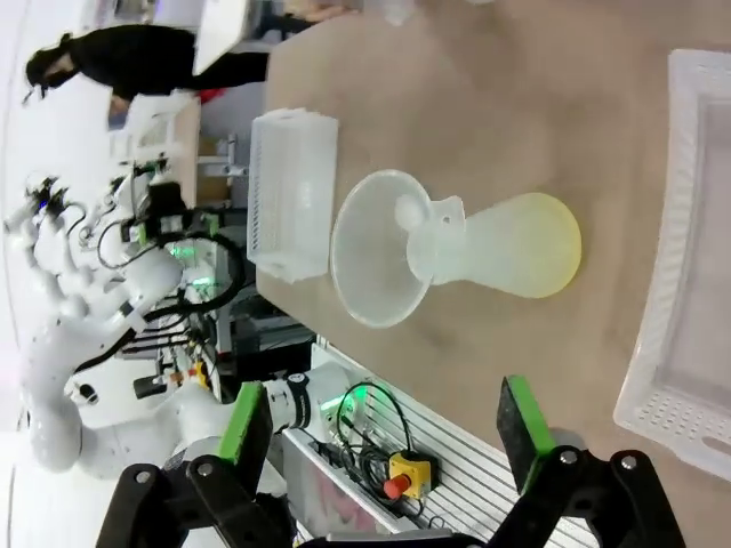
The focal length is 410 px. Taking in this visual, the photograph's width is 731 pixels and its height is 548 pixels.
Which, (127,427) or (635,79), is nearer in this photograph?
(635,79)

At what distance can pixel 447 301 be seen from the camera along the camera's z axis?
512 millimetres

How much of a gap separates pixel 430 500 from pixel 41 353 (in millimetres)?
793

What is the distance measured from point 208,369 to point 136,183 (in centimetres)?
150.5

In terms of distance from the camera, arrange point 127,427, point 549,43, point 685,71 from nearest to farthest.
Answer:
point 685,71, point 549,43, point 127,427

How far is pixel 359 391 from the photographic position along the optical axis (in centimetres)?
90.1

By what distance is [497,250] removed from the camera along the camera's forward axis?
0.991 ft

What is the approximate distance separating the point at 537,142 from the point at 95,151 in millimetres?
4089

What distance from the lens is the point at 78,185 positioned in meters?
3.177

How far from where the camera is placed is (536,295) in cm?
39.3

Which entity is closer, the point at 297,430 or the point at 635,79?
the point at 635,79

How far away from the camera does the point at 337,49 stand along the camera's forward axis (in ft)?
2.123

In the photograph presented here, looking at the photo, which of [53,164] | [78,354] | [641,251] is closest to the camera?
[641,251]

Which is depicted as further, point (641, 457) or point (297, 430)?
point (297, 430)

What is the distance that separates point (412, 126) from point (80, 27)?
13.415 feet

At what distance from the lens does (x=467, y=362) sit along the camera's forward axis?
494mm

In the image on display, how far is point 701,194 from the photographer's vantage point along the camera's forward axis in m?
0.261

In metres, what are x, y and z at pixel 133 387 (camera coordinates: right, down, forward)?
(-2.325, 1.063, 3.554)

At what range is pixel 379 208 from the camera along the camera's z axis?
0.289 meters

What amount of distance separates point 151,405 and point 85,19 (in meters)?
3.853

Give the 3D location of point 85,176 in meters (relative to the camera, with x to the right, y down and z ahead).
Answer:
(-2.683, -0.989, 3.201)

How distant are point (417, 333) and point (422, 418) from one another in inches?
11.27

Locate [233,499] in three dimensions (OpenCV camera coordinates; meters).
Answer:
(-0.030, 0.050, 0.082)
